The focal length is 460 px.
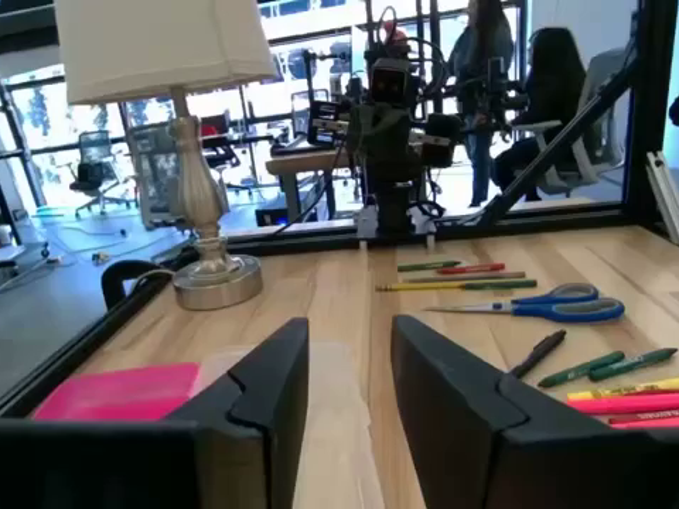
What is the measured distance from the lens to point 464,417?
0.221ft

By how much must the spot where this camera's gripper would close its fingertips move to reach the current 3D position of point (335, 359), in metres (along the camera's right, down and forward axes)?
(-0.007, 0.084, 0.343)

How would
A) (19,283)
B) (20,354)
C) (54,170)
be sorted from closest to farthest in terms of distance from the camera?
(20,354), (19,283), (54,170)

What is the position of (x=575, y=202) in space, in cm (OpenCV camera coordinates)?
(38.4, -8.4, 77.4)

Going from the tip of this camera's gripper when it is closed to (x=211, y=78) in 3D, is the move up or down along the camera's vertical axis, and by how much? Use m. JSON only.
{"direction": "up", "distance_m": 0.212}

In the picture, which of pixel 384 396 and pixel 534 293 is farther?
pixel 534 293

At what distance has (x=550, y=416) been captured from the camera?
2.44 inches

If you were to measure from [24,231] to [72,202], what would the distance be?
0.514 meters

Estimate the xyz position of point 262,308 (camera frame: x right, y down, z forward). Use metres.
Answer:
(-0.099, 0.069, 0.580)

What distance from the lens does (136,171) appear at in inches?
150.10

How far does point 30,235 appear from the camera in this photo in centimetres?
385.1

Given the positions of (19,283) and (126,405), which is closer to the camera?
(126,405)

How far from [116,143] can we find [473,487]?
4.676 meters

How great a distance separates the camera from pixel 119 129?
4092 mm

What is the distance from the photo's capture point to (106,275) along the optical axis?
2.237ft

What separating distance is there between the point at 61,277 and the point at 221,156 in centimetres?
162.9

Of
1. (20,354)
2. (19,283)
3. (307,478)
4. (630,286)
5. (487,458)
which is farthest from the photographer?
(19,283)

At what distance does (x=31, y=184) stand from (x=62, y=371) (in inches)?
176.58

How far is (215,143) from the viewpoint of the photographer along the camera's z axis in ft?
12.964

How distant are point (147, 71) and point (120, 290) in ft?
1.144

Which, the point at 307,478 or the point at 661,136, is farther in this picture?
the point at 661,136

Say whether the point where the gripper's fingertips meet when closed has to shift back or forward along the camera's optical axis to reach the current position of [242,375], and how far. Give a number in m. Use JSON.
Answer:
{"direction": "back", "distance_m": 0.037}

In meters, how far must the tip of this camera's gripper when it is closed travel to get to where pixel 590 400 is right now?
0.314

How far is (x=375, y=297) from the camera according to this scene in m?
0.576

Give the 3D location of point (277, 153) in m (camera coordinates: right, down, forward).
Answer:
(-0.282, -0.459, 2.073)

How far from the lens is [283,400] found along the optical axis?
68mm

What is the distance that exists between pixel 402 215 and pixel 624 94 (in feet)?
1.134
